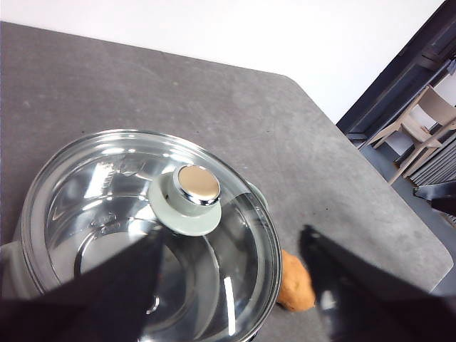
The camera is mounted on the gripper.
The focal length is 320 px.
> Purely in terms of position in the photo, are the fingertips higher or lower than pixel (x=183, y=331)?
higher
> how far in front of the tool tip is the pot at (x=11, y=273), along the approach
approximately 3.3 in
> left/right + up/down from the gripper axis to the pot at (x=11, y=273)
left by 6.5 in, down by 3.3 in
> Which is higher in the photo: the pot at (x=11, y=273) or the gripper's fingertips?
the gripper's fingertips
